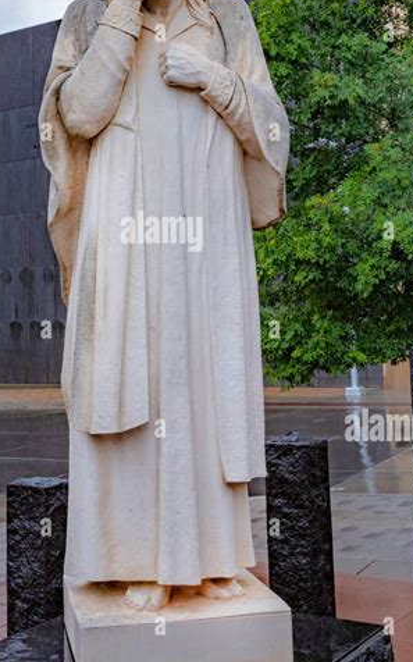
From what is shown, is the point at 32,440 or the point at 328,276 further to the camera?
the point at 32,440

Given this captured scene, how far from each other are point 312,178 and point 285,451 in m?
5.93

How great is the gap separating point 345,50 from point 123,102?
7862 millimetres

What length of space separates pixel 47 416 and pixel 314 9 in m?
13.4

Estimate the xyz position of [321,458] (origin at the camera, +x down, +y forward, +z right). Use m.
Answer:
(0.75, 5.53, 0.68)

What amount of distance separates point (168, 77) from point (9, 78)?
2771 cm

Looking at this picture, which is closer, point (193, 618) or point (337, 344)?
point (193, 618)

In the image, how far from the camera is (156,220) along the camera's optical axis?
3.13 meters

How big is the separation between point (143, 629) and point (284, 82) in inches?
340

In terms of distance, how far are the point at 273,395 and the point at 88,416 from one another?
870 inches

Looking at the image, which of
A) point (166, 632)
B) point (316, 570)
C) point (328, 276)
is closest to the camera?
point (166, 632)

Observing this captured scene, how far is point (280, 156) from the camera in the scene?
133 inches

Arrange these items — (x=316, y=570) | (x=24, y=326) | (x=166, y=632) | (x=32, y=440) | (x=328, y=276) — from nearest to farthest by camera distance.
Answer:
(x=166, y=632)
(x=316, y=570)
(x=328, y=276)
(x=32, y=440)
(x=24, y=326)

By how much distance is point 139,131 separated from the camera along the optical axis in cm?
317

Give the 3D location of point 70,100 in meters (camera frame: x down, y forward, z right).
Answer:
(-0.80, 3.15, -0.47)

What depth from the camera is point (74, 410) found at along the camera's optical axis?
10.2 ft

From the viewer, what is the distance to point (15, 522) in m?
4.94

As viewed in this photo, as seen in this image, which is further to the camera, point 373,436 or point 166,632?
point 373,436

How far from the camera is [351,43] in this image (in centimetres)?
1029

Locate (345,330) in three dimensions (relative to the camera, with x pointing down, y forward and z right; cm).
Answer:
(-1, 1039, 155)

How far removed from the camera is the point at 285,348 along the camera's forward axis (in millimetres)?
10470

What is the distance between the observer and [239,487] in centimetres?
318

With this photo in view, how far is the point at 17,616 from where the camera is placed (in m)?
4.90
